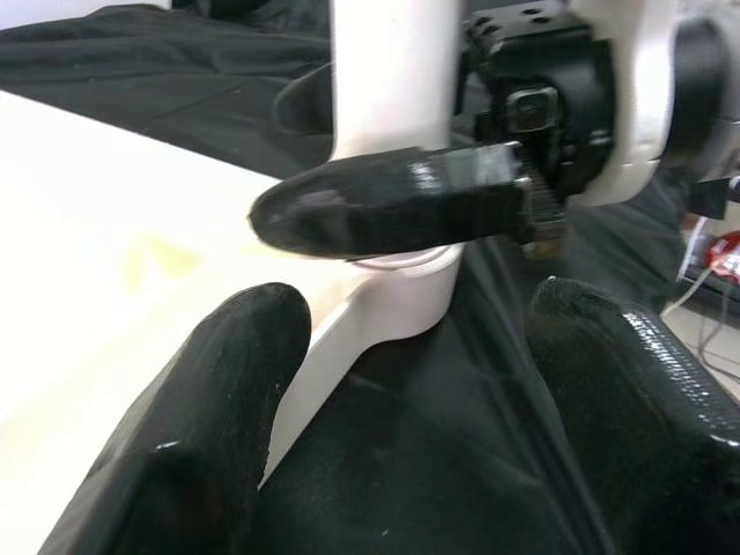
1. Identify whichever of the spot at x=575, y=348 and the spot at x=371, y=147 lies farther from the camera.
spot at x=371, y=147
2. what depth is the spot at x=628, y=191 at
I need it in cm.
13.8
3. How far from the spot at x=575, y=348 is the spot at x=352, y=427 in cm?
8.7
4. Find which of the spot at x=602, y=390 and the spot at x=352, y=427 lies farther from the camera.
spot at x=352, y=427
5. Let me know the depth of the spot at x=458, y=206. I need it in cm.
10.5
